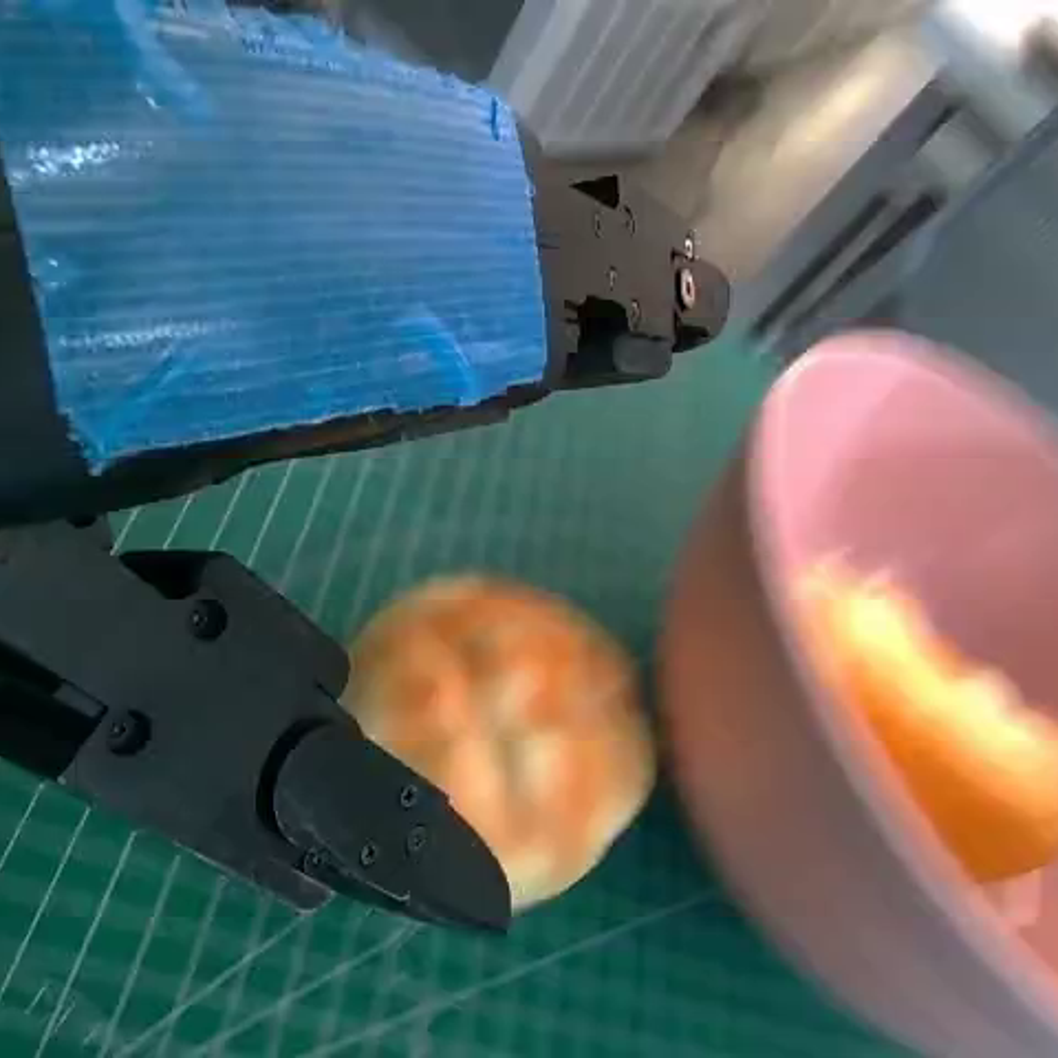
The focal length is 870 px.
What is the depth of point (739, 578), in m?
0.175
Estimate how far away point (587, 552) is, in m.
0.273
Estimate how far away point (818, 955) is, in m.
0.172
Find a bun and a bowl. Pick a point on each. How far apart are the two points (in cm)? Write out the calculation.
Bun: pixel (503, 728), depth ≈ 17.0 cm
Bowl: pixel (827, 882), depth ≈ 15.9 cm
Offset across the image ≈ 6.6 cm
Depth offset = 17.0 − 15.9 = 1.1 cm
Total distance = √(offset across the image² + depth offset²) = √(6.6² + 1.1²) = 6.7 cm
